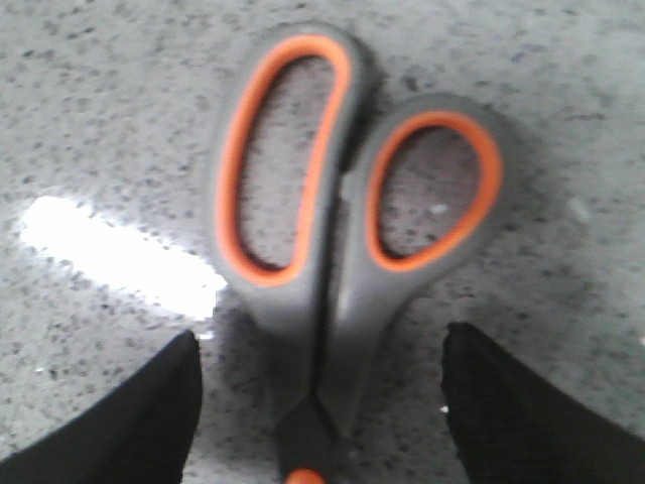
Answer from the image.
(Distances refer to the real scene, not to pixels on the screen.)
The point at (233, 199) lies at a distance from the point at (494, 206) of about 6.8 centimeters.
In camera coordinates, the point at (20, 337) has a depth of 13.7 centimeters.
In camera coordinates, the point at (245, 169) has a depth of 13.7 centimeters.
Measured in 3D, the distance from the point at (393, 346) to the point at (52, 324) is 9.4 centimeters.
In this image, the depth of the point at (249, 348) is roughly 13.7 centimeters.
